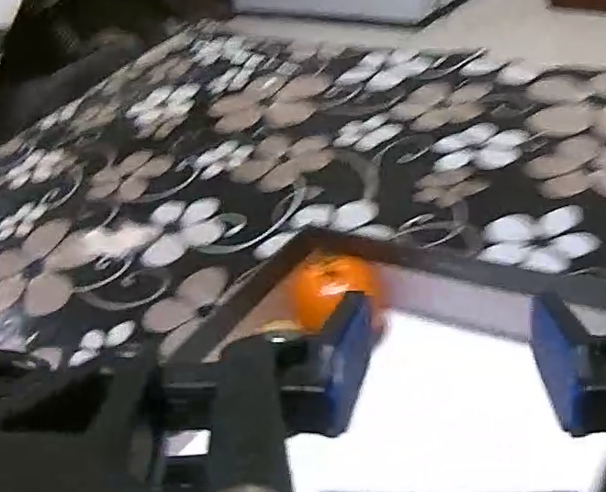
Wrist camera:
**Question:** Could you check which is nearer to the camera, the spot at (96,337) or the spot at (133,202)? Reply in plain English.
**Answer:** It's the spot at (96,337).

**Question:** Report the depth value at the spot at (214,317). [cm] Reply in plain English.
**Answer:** Around 30.1 centimeters.

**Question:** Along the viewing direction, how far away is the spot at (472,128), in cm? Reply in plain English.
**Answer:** 45.5 centimeters.

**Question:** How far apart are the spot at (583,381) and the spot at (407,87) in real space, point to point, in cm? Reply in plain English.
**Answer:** That's roughly 46.7 centimeters.

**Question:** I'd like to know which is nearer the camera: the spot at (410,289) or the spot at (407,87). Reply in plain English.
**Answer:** The spot at (410,289) is nearer.

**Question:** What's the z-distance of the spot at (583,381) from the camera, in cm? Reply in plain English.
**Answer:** 9.0 centimeters from the camera.

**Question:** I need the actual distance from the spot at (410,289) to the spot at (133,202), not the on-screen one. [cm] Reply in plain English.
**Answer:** I get 25.4 centimeters.

